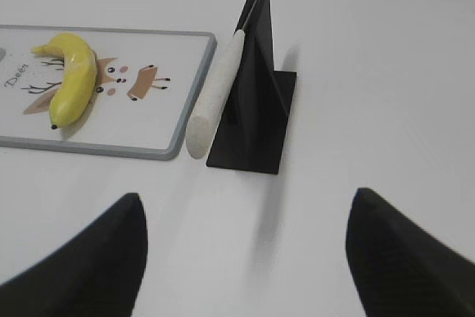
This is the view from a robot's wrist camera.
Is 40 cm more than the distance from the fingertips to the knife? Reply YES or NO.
YES

